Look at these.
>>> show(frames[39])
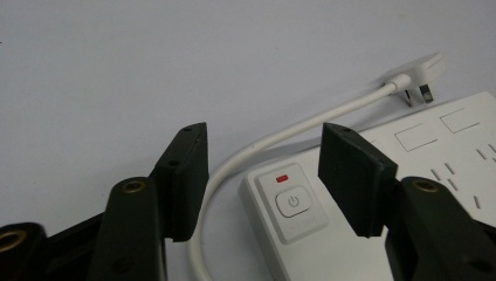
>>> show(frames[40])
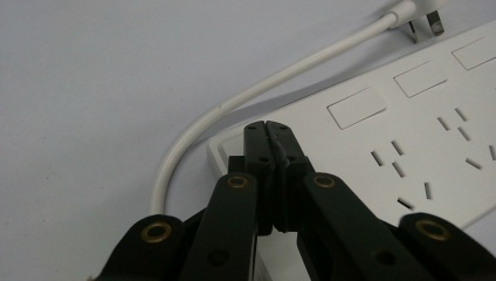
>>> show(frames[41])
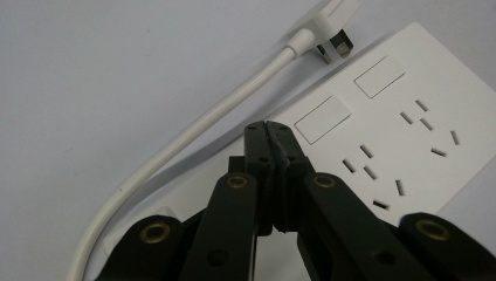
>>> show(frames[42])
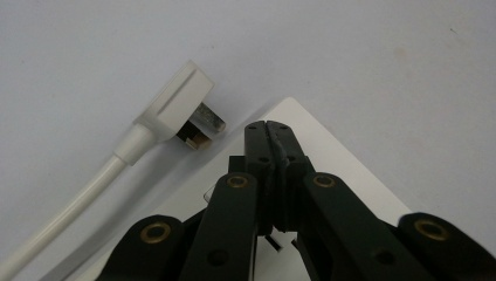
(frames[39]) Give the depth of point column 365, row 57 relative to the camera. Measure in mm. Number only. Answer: 239
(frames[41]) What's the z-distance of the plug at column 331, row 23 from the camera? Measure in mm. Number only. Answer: 141
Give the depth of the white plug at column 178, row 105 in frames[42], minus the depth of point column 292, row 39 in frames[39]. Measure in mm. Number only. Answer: -129
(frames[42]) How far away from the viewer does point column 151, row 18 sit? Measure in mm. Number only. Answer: 157
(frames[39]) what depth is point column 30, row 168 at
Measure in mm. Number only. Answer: 150
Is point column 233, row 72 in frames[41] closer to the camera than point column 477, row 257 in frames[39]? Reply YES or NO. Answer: NO
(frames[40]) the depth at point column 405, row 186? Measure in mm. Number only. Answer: 117
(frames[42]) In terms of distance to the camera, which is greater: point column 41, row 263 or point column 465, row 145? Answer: point column 465, row 145
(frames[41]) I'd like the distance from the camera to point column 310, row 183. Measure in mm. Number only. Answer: 73
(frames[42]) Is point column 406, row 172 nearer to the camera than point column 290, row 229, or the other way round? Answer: point column 290, row 229
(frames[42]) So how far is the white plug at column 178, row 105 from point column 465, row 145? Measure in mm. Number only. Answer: 168
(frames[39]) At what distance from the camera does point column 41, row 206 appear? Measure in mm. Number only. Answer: 142
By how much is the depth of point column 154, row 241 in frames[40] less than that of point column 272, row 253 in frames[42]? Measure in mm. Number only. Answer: 44
